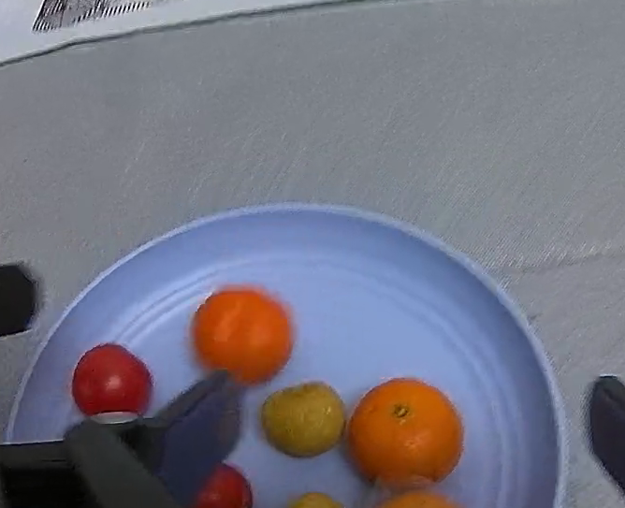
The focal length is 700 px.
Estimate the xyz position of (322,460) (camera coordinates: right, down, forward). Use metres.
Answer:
(0.002, 0.073, 0.240)

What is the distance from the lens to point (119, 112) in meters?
0.374

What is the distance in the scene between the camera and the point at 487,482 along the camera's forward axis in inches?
8.73

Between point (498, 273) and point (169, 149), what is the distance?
0.578 feet

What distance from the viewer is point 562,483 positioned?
0.200 m

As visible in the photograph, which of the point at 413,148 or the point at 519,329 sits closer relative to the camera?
the point at 519,329

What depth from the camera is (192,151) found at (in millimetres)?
348

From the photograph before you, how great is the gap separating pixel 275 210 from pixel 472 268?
8.3cm

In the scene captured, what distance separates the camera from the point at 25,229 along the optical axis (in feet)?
1.091

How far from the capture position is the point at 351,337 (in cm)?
26.7

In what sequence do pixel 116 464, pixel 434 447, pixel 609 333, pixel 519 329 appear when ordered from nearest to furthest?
pixel 116 464, pixel 434 447, pixel 519 329, pixel 609 333

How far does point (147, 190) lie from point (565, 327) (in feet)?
0.670

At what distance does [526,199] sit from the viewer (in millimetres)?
302

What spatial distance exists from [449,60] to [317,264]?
0.153 meters

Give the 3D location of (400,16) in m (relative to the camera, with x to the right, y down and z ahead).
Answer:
(0.050, -0.139, 0.392)

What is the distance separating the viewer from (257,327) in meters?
0.251

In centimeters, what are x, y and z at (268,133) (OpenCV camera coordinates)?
(-2.2, -6.0, 34.9)

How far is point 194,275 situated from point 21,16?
0.972 feet

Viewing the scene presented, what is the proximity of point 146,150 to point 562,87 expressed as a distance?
219 mm

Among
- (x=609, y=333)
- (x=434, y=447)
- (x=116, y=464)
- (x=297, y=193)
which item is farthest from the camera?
(x=297, y=193)

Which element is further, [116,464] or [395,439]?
[395,439]

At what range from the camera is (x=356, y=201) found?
0.315m

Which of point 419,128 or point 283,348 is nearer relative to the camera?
point 283,348
